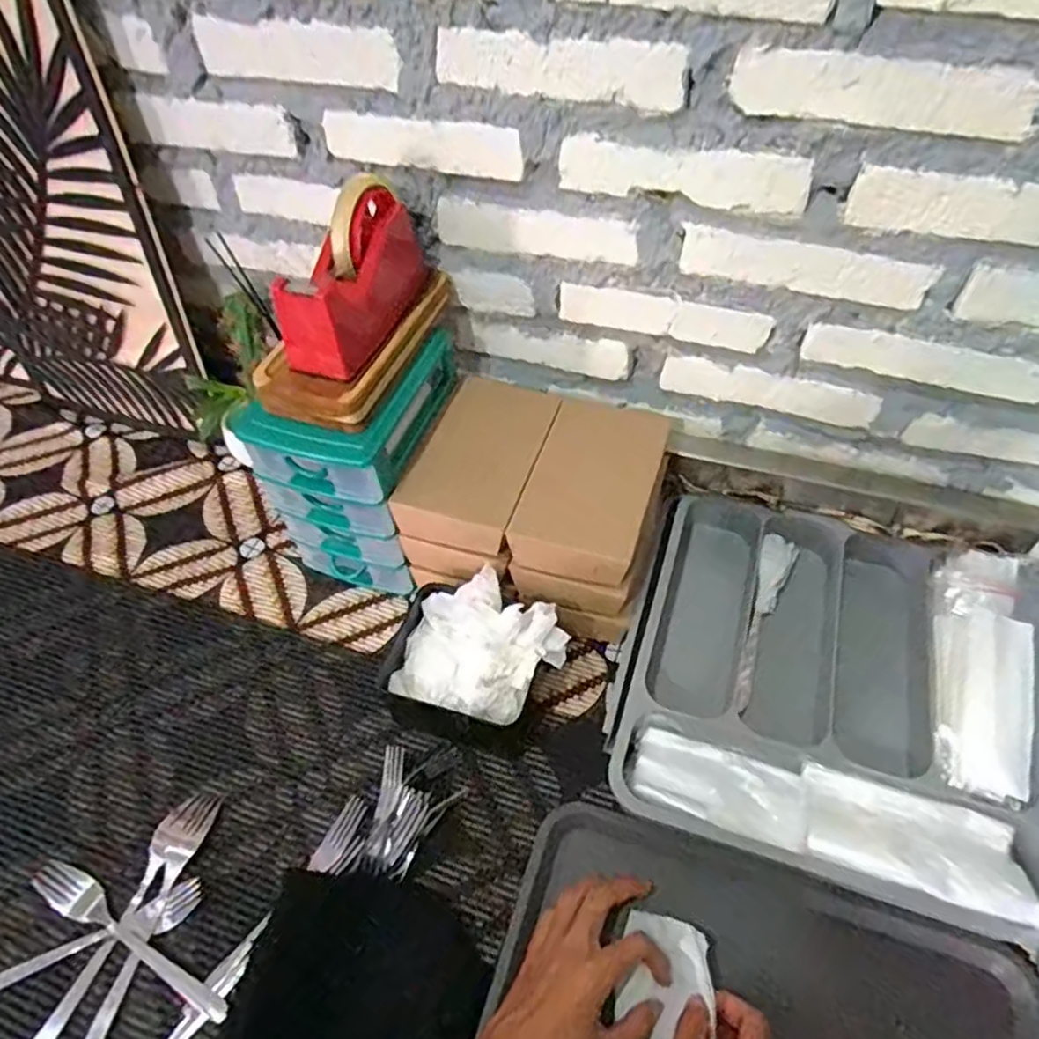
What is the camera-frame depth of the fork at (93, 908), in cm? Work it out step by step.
Edge pixels: (36, 872), (226, 1007)
Physical span across the view ≈ 17.8 cm
Apparent span = sqrt((226 - 36)^2 + (1007 - 872)^2) = 233 px
Focal length ≈ 680 px
Distance = focal length * physical span / apparent span = 680 * 17.8 / 233 = 51.9 cm
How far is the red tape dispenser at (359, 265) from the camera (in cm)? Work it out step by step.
Edge pixels: (406, 209), (289, 367)
Physical span across the view ≈ 16.6 cm
Apparent span = sqrt((406 - 289)^2 + (367 - 209)^2) = 197 px
Distance = focal length * physical span / apparent span = 680 * 16.6 / 197 = 57.3 cm
